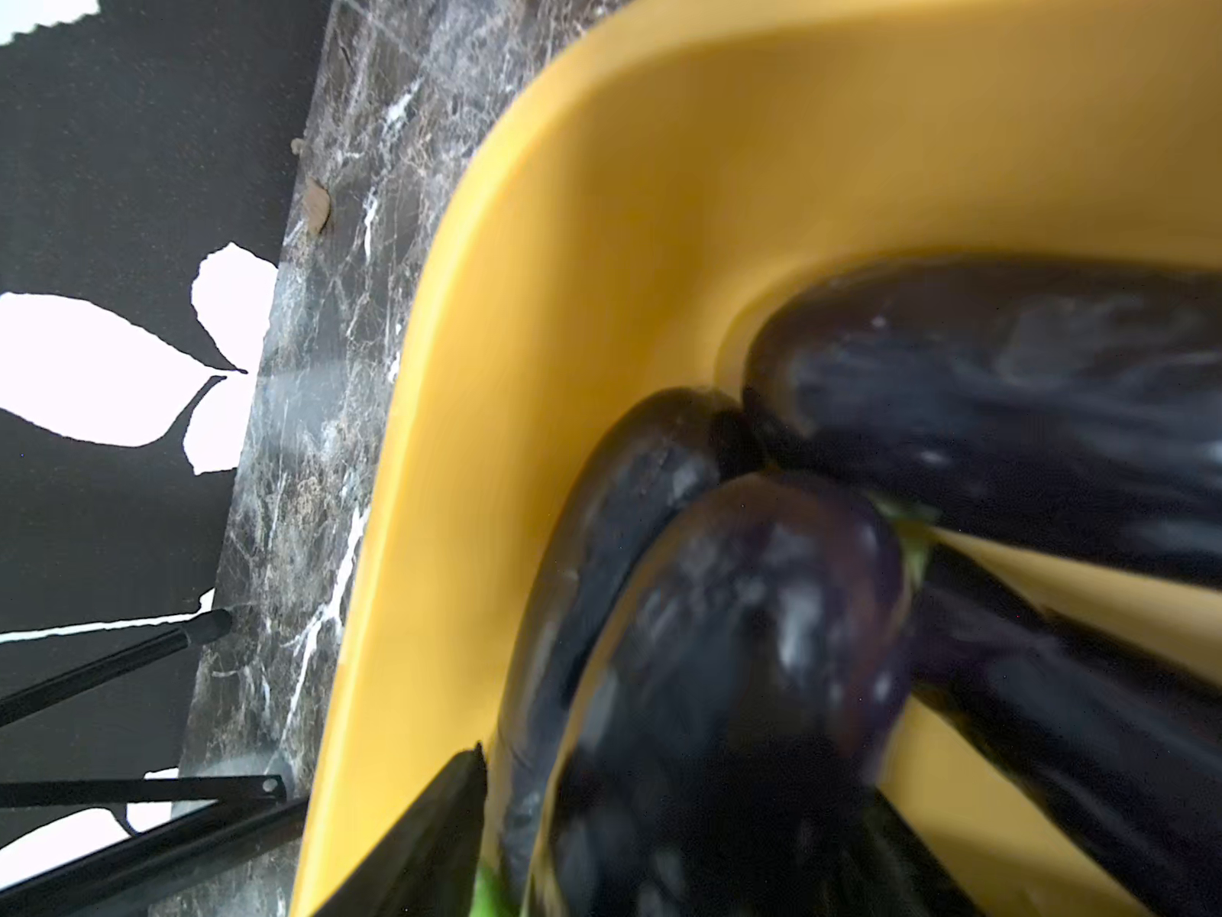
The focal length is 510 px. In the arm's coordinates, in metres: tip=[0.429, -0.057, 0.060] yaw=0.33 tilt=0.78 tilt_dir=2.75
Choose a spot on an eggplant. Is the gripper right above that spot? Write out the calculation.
Eggplant: at (1120, 415)
Spot straight below the gripper: (649, 764)
Gap right in the picture: about 0.066 m
Gap up in the picture: about 0.057 m
Picture right, in the arm's axes = (cos(yaw), sin(yaw)) = (cos(0.33), sin(0.33)) = (0.946, 0.324)
Picture up, in the arm's axes = (-sin(yaw), cos(yaw)) = (-0.324, 0.946)
Move = gap right * picture right + gap up * picture up = 0.066 * (0.946, 0.324) + 0.057 * (-0.324, 0.946) = (0.044, 0.075) m
Target = tip + move = (0.429, -0.057) + (0.044, 0.075) = (0.473, 0.018) m
Distance to move = sqrt(0.044^2 + 0.075^2) = 0.087 m
Lined up (within 0.02 m)? 0.087 >= 0.02, so no
